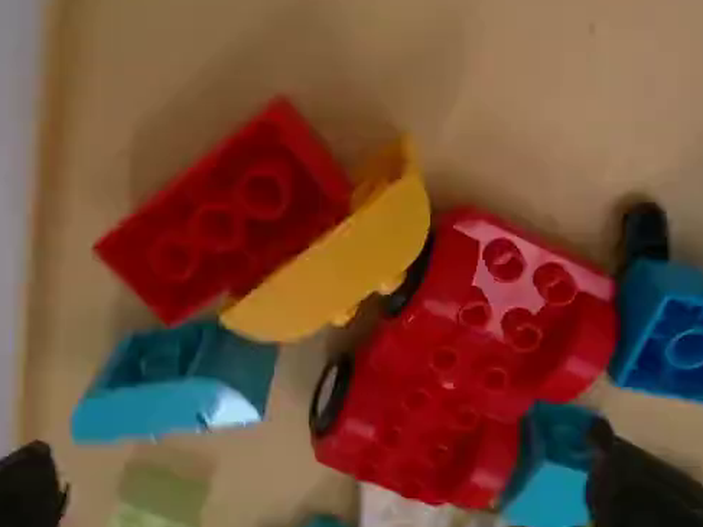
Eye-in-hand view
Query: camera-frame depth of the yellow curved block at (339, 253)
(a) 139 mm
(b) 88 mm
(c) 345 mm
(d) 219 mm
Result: a
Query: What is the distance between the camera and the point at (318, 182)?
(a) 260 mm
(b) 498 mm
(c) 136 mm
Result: c
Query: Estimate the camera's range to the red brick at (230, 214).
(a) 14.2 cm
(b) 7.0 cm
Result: a
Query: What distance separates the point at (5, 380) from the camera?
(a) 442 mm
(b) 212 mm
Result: b
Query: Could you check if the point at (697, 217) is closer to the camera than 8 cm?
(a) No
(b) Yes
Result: a
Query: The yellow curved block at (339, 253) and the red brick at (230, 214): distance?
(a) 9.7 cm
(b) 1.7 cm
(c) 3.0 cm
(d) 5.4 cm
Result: c
